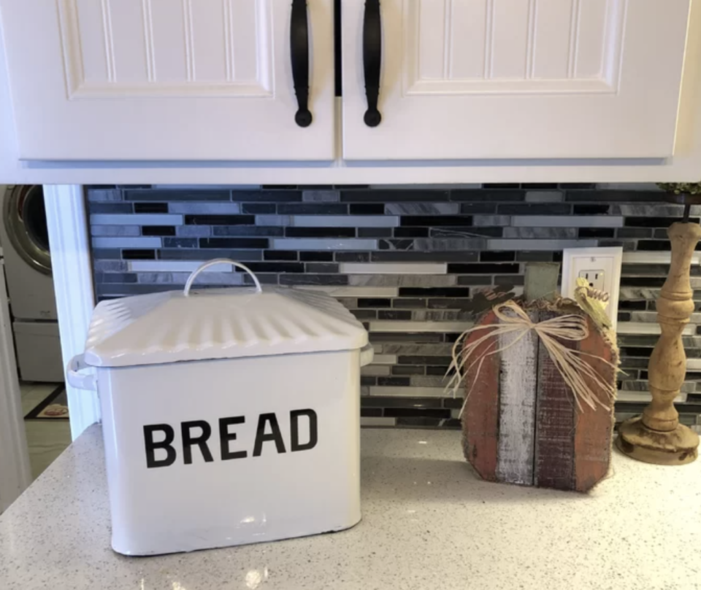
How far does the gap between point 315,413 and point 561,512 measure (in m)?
0.36

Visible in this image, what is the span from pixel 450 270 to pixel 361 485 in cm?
37

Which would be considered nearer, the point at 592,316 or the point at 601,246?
the point at 592,316

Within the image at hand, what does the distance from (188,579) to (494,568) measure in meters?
0.35

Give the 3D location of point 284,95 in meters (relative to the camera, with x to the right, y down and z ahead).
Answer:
(-0.07, -0.21, 0.67)

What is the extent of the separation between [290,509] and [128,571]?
20 cm

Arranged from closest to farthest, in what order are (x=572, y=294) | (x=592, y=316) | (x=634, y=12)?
1. (x=634, y=12)
2. (x=592, y=316)
3. (x=572, y=294)

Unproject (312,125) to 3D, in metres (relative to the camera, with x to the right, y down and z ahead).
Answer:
(-0.04, -0.19, 0.68)

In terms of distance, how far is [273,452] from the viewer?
0.74 m

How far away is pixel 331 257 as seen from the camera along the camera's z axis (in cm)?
102

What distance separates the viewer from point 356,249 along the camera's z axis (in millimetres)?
1015

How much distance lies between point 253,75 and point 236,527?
53 cm

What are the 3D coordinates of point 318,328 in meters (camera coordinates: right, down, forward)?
(-0.04, 0.04, 0.74)

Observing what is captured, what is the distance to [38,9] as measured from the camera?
2.14 ft

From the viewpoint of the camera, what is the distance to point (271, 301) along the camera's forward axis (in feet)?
2.66

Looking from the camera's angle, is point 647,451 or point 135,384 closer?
point 135,384

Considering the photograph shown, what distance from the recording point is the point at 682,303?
2.93 ft

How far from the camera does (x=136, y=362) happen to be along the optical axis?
684 mm

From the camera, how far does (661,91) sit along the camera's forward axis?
668 millimetres

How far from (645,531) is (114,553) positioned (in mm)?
661

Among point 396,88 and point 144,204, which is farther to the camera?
point 144,204

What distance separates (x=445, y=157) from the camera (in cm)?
69

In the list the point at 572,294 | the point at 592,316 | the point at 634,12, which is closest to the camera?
the point at 634,12
